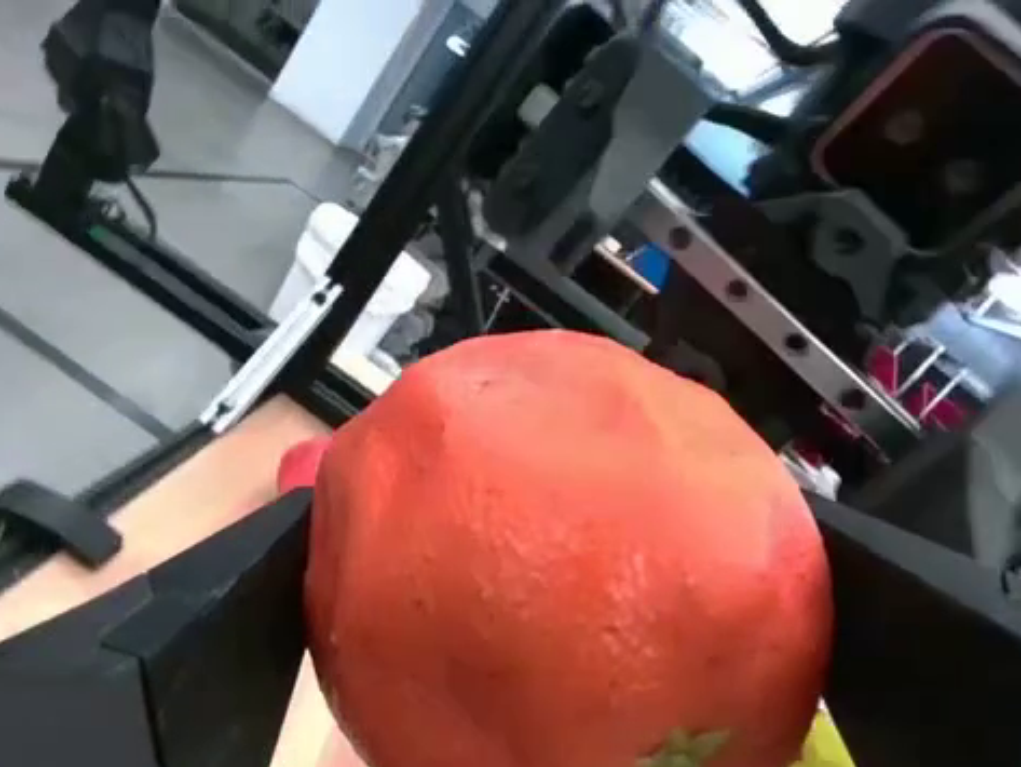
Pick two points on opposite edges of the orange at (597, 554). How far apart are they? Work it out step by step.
Physical size ≈ 6.2 cm
Endpoints: (309, 554), (825, 554)
Size in pixels = 825 − 309 = 516 px
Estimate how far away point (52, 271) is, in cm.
206.0
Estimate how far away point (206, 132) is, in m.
4.07
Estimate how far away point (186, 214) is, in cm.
302.7
